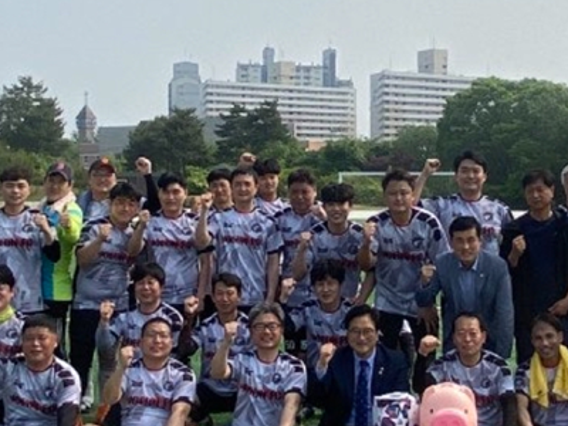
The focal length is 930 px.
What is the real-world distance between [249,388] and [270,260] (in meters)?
1.46

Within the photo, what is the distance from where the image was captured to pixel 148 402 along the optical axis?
6.05 m

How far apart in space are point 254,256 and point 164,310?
893 millimetres

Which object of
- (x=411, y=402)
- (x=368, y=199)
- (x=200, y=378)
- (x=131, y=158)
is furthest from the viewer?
(x=131, y=158)

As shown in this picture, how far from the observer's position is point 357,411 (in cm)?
588

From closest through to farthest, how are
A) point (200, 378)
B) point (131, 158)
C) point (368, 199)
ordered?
1. point (200, 378)
2. point (368, 199)
3. point (131, 158)

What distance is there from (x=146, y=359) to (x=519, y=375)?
7.81ft

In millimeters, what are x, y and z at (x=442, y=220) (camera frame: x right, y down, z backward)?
(1208, 60, -7040)

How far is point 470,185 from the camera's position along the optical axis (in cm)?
682

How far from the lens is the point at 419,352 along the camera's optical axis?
6.22m

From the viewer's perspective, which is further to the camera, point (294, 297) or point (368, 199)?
point (368, 199)

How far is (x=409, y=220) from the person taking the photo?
6.71 m

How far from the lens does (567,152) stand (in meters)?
51.6

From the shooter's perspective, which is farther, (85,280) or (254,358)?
(85,280)

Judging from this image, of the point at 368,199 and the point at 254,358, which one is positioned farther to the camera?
the point at 368,199

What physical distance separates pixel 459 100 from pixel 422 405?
60.0m

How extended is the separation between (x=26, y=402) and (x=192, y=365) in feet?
10.7

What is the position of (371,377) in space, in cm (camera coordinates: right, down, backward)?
(55, 103, -586)

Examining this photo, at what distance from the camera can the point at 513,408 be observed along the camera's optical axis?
18.7 feet

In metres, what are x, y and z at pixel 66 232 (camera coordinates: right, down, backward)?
(-1.63, 0.14, -7.17)

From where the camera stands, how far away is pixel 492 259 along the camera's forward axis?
240 inches

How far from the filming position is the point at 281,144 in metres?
67.0

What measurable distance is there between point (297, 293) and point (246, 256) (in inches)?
19.4
